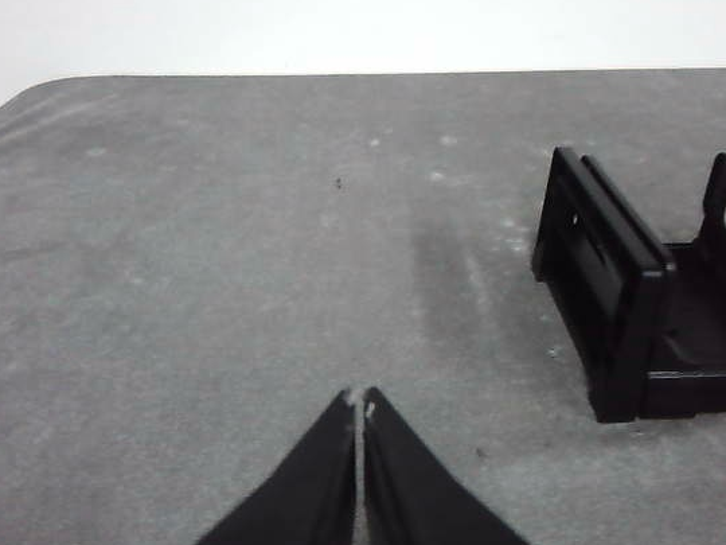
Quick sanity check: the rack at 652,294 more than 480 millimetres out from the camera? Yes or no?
No

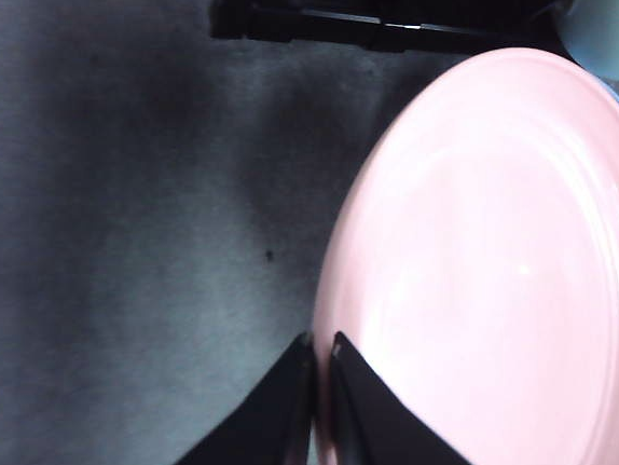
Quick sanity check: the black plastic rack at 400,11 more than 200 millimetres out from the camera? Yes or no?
Yes

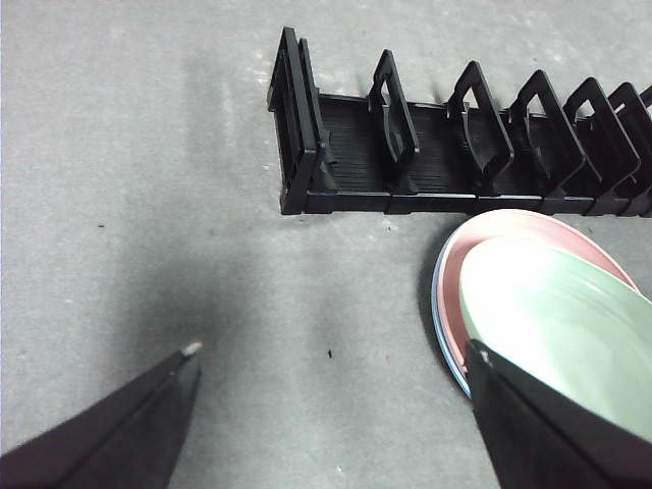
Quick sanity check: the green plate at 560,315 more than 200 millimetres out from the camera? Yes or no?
Yes

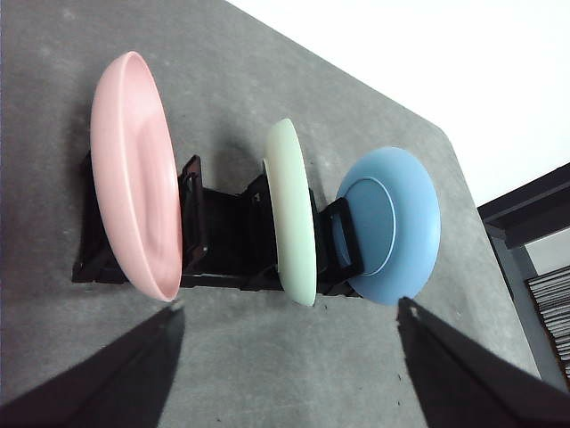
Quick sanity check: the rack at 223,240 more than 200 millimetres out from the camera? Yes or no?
Yes

